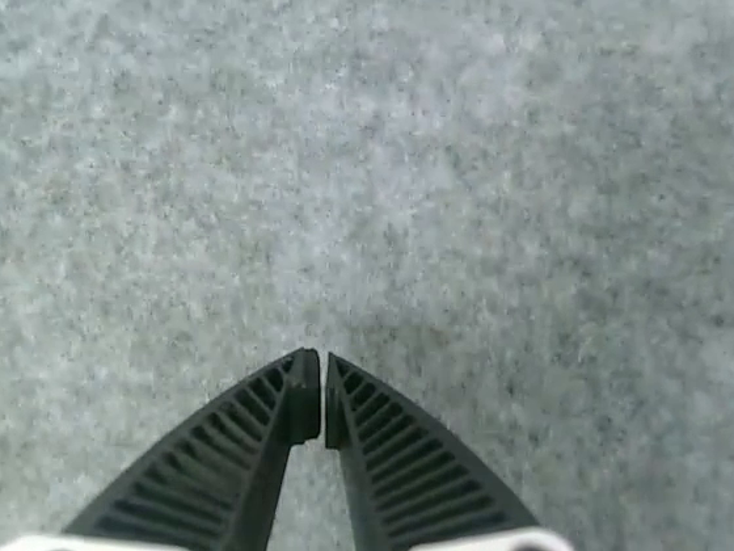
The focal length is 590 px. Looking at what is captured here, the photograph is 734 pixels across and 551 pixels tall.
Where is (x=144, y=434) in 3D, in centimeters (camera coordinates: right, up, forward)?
(-5.6, -4.0, 15.0)

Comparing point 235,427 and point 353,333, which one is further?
point 353,333

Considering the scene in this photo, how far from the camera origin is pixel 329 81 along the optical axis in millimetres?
173

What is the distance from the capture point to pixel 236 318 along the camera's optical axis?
6.18 inches

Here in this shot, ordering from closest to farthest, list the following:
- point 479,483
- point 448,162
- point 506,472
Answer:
point 479,483 → point 506,472 → point 448,162

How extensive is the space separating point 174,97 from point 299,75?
1.47 inches

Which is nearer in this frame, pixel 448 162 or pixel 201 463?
pixel 201 463

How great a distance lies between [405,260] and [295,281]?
0.099 ft

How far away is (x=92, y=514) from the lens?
0.081 meters

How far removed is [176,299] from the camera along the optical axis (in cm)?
15.9

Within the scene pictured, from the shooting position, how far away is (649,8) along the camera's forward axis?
17.6cm

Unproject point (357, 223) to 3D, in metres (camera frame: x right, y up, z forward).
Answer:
(-0.003, 0.014, 0.163)

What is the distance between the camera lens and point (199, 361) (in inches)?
6.08

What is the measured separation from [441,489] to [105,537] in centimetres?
4.7

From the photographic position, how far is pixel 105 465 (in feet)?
0.488

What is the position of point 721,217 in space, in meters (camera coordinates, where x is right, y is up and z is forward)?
(0.095, 0.016, 0.160)

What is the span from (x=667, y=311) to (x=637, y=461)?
0.039 meters

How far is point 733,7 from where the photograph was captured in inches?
6.88

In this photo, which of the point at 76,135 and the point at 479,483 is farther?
the point at 76,135

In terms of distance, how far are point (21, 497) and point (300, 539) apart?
71mm

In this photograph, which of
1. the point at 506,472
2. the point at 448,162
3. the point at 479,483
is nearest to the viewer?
the point at 479,483

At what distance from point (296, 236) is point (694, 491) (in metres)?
0.117

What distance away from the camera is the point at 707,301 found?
0.155 meters
